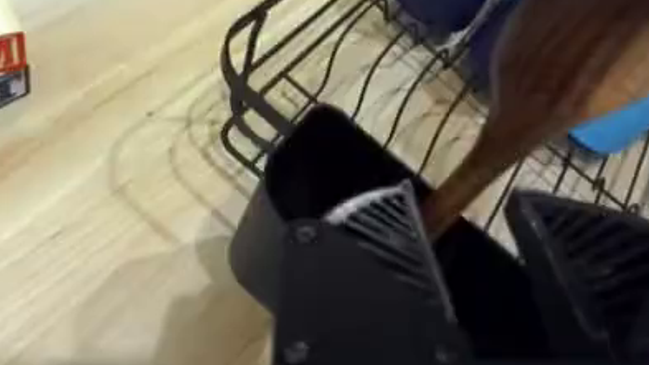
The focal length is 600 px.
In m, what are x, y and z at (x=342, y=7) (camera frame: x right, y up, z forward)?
(0.014, 0.132, 0.447)

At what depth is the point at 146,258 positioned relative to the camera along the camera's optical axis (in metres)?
0.317

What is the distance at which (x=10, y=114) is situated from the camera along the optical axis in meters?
0.324

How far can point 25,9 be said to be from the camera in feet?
1.163

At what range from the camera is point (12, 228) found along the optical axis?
0.300m

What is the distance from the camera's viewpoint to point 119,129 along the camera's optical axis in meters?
0.343

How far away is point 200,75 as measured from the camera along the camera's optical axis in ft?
1.244

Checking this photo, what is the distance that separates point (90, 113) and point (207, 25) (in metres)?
0.103

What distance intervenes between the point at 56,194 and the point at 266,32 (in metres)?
0.178

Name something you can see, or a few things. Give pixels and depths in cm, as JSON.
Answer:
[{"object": "caddy", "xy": [331, 169], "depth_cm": 26.0}]

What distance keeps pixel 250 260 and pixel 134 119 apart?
0.140 m

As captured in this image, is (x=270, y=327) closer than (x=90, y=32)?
Yes

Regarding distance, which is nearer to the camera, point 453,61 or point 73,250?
point 73,250

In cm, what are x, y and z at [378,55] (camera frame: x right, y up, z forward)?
(4.0, 9.3, 43.3)

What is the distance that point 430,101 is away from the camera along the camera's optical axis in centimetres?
44.0

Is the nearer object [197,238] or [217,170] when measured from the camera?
[197,238]

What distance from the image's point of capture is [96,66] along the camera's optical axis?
1.165 feet

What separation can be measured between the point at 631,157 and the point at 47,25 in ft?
1.465
